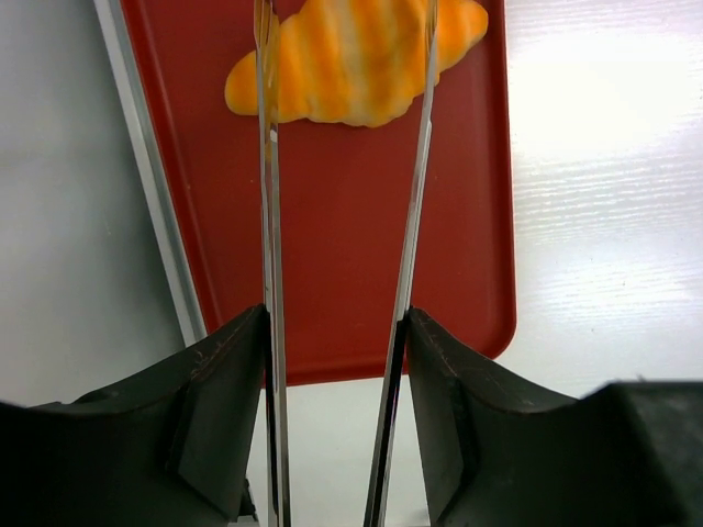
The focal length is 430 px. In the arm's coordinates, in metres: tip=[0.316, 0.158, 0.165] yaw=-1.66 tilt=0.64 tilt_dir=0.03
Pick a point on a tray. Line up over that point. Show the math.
Tray: pixel (345, 175)
Going straight down, the gripper lands at: (364, 238)
Error right in the image ≈ -0.012 m
Error up in the image ≈ 0.043 m
Image right, in the arm's axes = (cos(yaw), sin(yaw)) = (cos(-1.66), sin(-1.66)) = (-0.089, -0.996)
Image up, in the arm's axes = (-sin(yaw), cos(yaw)) = (0.996, -0.089)
Move = error right * image right + error up * image up = -0.012 * (-0.089, -0.996) + 0.043 * (0.996, -0.089) = (0.044, 0.008) m
Goal = tip + move = (0.316, 0.158) + (0.044, 0.008) = (0.360, 0.166) m
Length of the move = sqrt(0.044^2 + 0.008^2) = 0.045 m
Lined up to begin with (within 0.02 m)? 0.045 >= 0.02, so no
